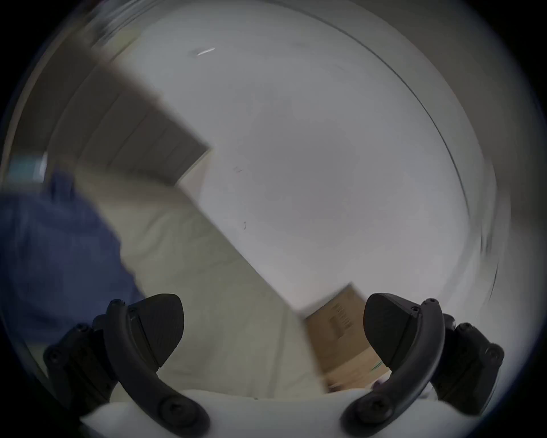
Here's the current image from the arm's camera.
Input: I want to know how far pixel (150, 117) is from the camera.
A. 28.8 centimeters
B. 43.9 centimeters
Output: B
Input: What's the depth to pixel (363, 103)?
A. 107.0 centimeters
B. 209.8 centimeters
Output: A
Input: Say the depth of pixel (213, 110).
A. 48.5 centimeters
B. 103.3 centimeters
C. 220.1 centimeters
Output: B
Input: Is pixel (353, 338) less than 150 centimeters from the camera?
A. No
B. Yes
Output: B
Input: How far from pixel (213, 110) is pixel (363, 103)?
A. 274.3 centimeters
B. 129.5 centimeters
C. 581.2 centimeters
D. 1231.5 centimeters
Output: B
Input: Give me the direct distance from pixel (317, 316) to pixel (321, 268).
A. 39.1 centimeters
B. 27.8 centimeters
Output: A
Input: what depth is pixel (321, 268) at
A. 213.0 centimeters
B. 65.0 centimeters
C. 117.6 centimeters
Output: C
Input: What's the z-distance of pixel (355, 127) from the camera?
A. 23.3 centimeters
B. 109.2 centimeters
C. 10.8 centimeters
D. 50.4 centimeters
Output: B
